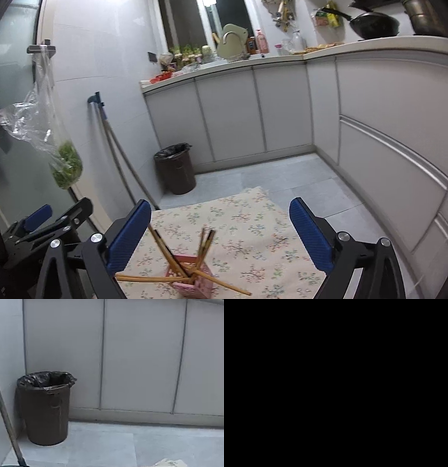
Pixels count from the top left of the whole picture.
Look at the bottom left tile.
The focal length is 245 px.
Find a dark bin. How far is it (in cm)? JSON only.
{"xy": [45, 407], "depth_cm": 107.8}
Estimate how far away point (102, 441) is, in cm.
122.4
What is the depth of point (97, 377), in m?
1.262
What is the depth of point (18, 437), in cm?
122.4
